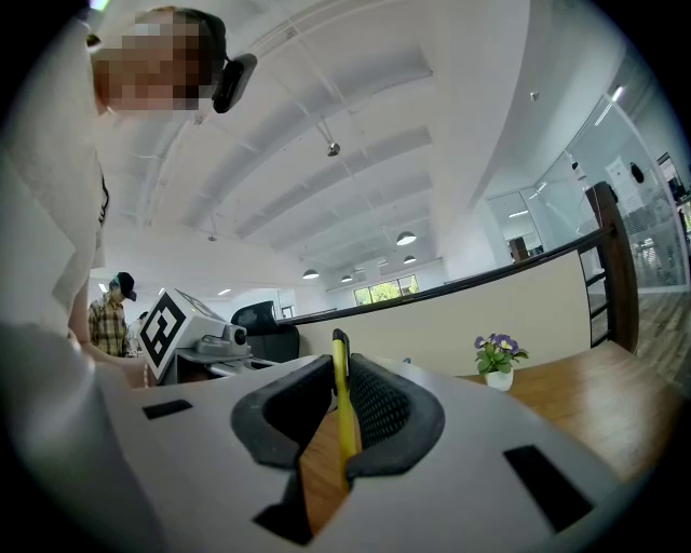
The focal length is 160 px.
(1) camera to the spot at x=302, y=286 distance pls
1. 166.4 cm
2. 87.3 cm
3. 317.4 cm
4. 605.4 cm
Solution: 4
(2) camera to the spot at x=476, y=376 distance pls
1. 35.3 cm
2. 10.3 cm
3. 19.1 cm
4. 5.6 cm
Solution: 1
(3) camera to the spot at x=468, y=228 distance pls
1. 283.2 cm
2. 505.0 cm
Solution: 1
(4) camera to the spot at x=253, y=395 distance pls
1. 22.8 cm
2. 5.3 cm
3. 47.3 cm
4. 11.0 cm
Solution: 2
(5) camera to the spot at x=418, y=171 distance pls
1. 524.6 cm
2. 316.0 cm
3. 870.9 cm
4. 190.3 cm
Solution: 2
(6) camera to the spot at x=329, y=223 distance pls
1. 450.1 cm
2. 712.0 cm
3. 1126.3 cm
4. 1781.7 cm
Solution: 1
